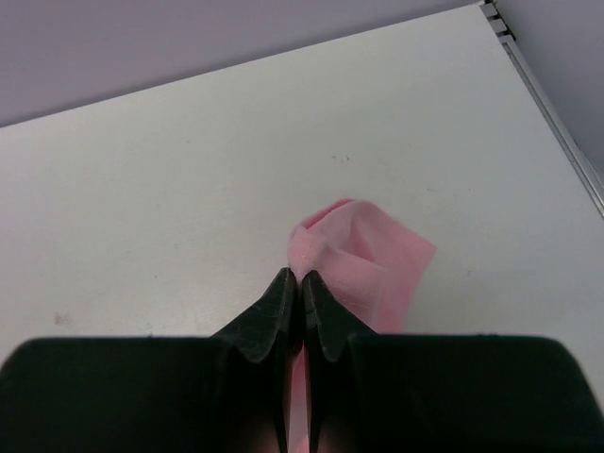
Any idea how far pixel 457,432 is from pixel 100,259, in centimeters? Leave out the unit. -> 44.5
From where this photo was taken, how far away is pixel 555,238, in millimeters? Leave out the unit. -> 410
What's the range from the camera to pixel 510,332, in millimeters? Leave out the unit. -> 385
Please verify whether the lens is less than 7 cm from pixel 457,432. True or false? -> true
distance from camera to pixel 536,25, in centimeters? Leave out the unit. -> 48.6
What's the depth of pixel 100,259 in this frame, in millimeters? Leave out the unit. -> 407
